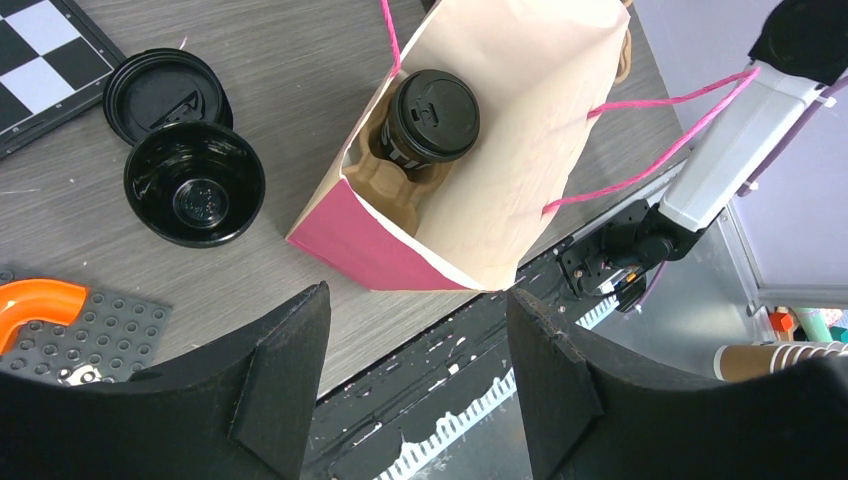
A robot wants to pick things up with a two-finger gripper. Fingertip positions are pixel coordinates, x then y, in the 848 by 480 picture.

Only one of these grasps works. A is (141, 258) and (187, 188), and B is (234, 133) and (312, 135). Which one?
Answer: A

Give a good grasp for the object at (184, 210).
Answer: [[148, 243], [270, 206]]

